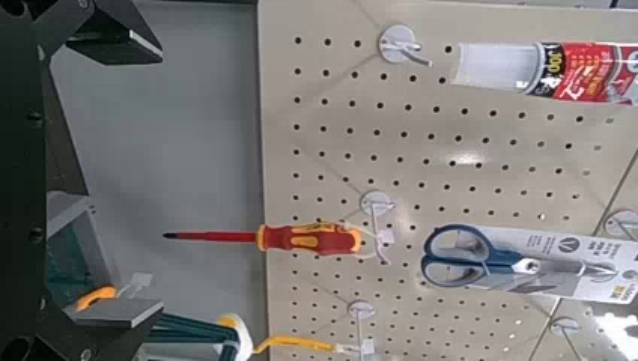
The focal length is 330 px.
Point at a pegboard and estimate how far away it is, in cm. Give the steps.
Pixel: (482, 157)
Edge pixels: (265, 180), (617, 180)
Size in pixels = 617 - 265 = 352 px
True size: about 39.1 cm
Depth = focal length * true size / size in pixels = 330 * 39.1 / 352 = 36.7 cm
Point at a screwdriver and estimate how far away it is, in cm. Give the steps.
Pixel: (324, 236)
Edge pixels: (167, 239), (360, 239)
Size in pixels = 360 - 167 = 193 px
True size: about 19.6 cm
Depth = focal length * true size / size in pixels = 330 * 19.6 / 193 = 33.5 cm
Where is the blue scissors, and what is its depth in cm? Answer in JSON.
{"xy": [458, 265], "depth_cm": 30.9}
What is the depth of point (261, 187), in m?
0.426
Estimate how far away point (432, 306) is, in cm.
45.4
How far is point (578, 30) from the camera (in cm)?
29.4
